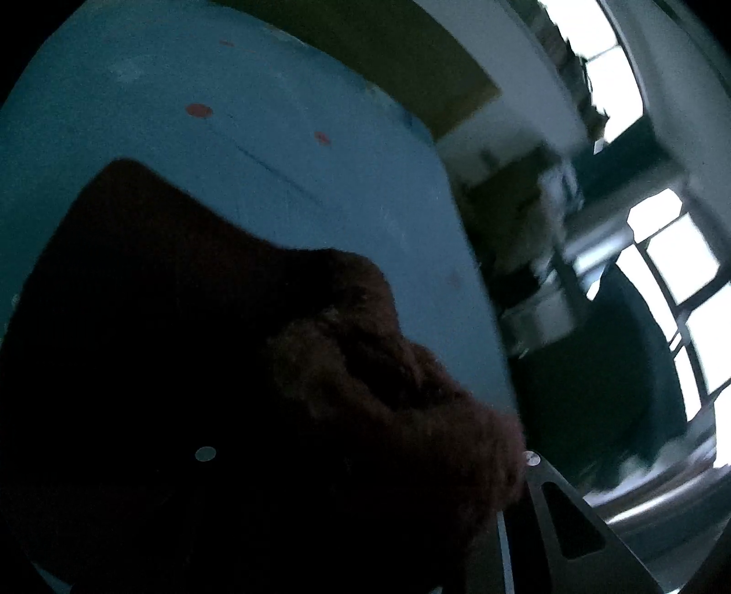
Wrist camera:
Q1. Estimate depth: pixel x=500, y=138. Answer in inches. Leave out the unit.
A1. 55.7

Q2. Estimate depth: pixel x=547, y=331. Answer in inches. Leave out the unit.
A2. 61.5

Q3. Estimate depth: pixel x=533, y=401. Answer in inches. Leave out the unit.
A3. 32.6

